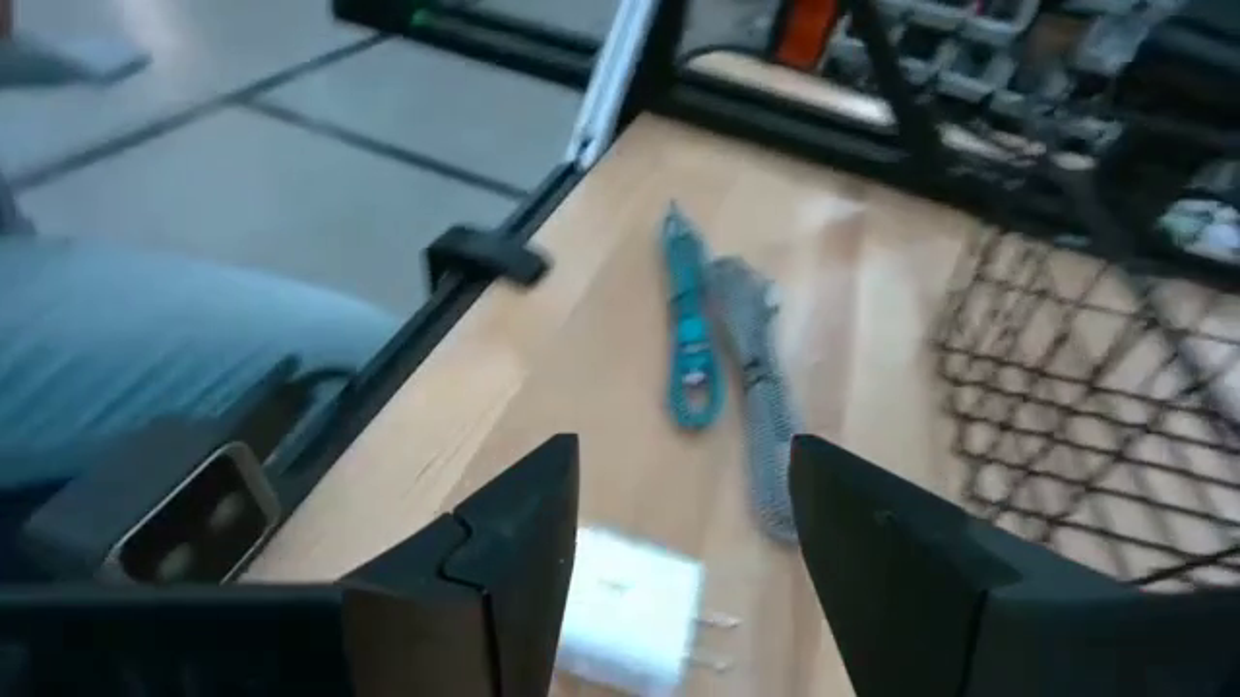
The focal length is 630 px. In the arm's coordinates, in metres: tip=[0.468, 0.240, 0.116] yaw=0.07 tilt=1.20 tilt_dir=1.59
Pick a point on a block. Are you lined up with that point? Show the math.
Block: pixel (630, 605)
Spot straight below the gripper: (617, 677)
Error right in the image ≈ 0.003 m
Error up in the image ≈ 0.018 m
Image right, in the arm's axes = (cos(yaw), sin(yaw)) = (cos(0.07), sin(0.07)) = (0.998, 0.070)
Image up, in the arm's axes = (-sin(yaw), cos(yaw)) = (-0.070, 0.998)
Move = error right × image right + error up × image up = 0.003 × (0.998, 0.070) + 0.018 × (-0.070, 0.998) = (0.002, 0.018) m
New position = tip + move = (0.468, 0.240) + (0.002, 0.018) = (0.470, 0.258) m
Length of the move = √(0.002² + 0.018²) = 0.018 m
Lined up (within 0.02 m)? 0.018 < 0.02, so yes
